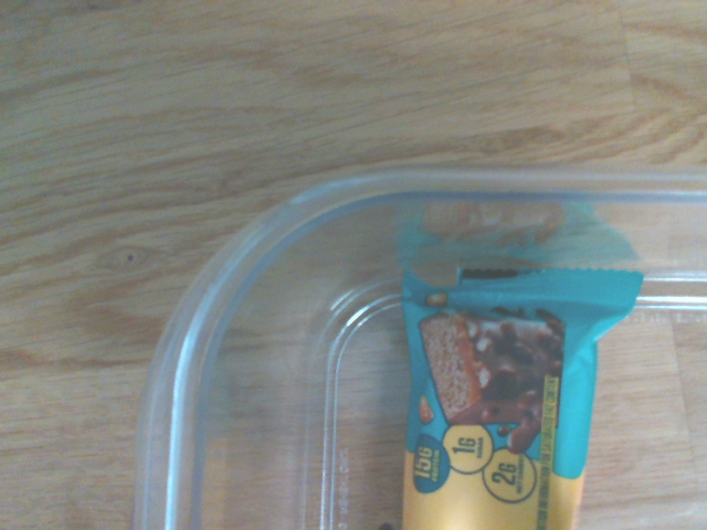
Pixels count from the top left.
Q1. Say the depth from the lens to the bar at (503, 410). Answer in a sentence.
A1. Seen from the camera, the bar at (503, 410) lies at a depth of 16.1 centimeters.

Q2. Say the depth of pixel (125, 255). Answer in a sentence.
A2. Seen from the camera, pixel (125, 255) lies at a depth of 19.9 centimeters.

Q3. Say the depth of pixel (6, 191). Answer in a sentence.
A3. Seen from the camera, pixel (6, 191) lies at a depth of 20.2 centimeters.

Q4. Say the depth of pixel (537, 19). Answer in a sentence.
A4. Seen from the camera, pixel (537, 19) lies at a depth of 19.7 centimeters.

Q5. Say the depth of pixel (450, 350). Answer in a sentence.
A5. Seen from the camera, pixel (450, 350) lies at a depth of 16.3 centimeters.

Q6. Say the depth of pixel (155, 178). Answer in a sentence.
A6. Seen from the camera, pixel (155, 178) lies at a depth of 20.0 centimeters.

